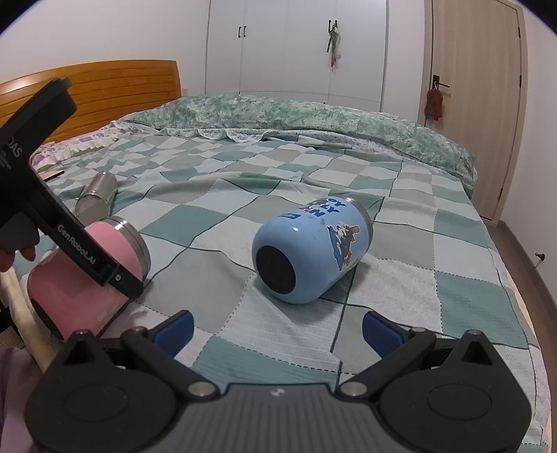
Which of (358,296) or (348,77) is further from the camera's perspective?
(348,77)

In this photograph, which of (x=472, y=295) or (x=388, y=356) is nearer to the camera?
(x=388, y=356)

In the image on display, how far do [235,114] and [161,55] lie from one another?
136.9cm

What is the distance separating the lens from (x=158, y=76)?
155.7 centimetres

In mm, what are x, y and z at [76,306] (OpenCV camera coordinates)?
(-156, 42, 149)

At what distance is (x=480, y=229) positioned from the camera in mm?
351

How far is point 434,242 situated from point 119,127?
148.8 cm

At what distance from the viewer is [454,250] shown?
0.30 meters

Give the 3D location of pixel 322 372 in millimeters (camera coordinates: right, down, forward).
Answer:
(30, 83, 163)

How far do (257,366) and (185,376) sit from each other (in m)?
0.12

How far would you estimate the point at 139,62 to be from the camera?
4.368 ft

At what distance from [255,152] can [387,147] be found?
45.1 centimetres

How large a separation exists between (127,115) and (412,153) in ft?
4.93

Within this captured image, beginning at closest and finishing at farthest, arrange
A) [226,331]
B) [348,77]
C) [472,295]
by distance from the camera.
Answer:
[226,331]
[472,295]
[348,77]

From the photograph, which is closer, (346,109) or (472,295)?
(472,295)

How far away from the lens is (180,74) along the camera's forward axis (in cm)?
182.4

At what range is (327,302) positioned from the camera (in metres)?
0.23

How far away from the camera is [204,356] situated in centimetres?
17.3

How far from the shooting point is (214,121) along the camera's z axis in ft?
3.54

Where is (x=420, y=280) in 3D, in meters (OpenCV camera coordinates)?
(0.153, 0.031, 0.250)

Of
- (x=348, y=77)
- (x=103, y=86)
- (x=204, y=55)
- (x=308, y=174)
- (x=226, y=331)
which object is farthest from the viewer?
(x=204, y=55)

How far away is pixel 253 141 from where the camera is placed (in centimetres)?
90.1

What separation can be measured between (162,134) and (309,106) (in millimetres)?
654
